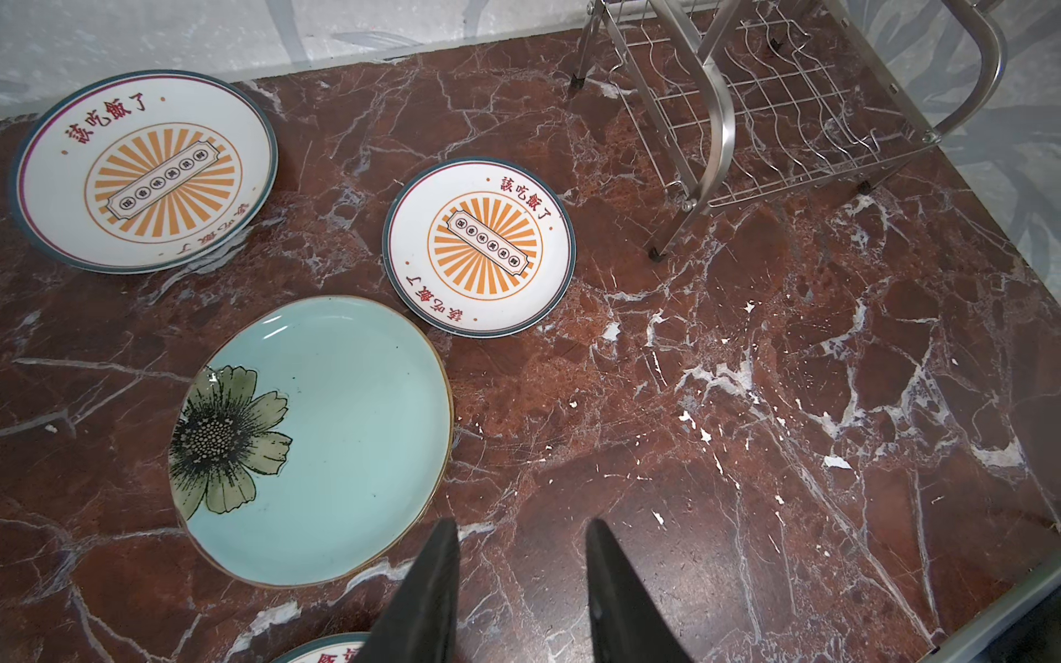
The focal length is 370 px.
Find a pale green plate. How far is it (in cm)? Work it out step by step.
Pixel: (321, 436)
Opposite edges: (236, 334), (386, 549)
Apparent size = sqrt((386 - 236)^2 + (549 - 334)^2) = 262 px
Real size ≈ 19.4 cm
Depth = focal length * real size / apparent size = 370 * 19.4 / 262 = 27.4 cm
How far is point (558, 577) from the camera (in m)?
0.294
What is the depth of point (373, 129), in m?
0.396
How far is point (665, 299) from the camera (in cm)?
38.3
